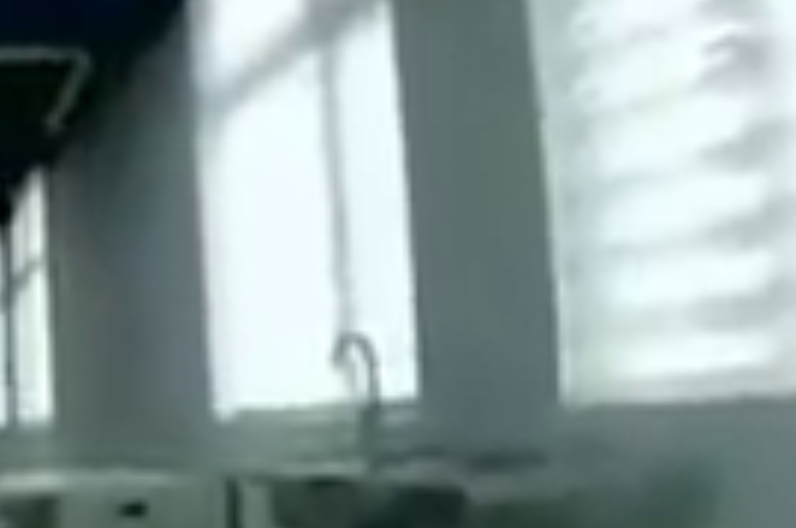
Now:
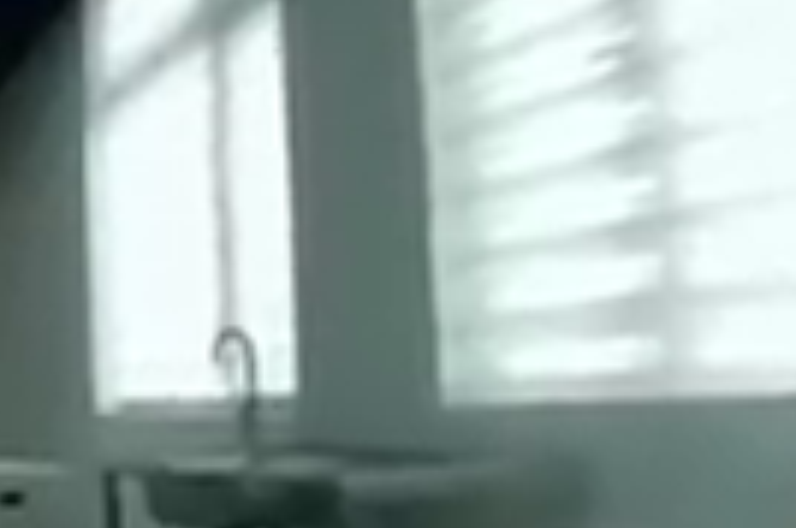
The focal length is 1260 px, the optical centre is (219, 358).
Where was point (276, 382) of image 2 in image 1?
[397, 387]
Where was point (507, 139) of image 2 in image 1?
[622, 136]
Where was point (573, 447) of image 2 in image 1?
[695, 447]
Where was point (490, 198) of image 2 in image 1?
[606, 197]
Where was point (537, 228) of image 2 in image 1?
[654, 226]
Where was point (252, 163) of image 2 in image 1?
[366, 166]
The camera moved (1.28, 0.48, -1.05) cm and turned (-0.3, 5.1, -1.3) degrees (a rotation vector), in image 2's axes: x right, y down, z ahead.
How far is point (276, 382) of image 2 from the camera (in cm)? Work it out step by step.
Same point in image 1: (397, 387)
Lens distortion: small
Corrected for the turn = (397, 387) rotated by (0.3, -5.1, 1.3) degrees = (283, 383)
Shift in x = 283 - 276 = 7 px, too small to triangulate
Depth by eye ≈ 316.8 cm
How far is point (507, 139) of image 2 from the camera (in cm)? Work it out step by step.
Same point in image 1: (622, 136)
Lens distortion: too large to triangulate
Depth by eye ≈ 224.8 cm
